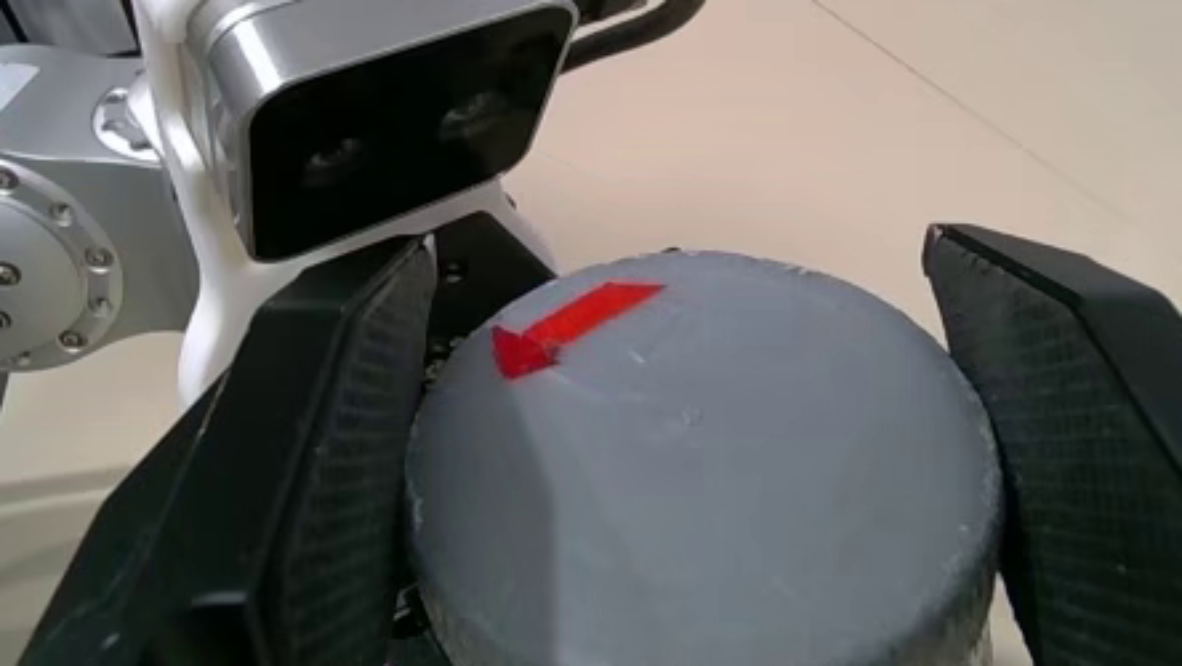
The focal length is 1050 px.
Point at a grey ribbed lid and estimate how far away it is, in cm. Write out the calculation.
Pixel: (698, 470)
Edges: (413, 515), (996, 515)
Size in pixels = 996 - 413 = 583 px
Actual size ≈ 4.3 cm
Distance = focal length * actual size / size in pixels = 1050 * 4.3 / 583 = 7.7 cm
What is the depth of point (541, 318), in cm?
9.4
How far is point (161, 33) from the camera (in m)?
0.110
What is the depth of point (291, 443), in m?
0.065
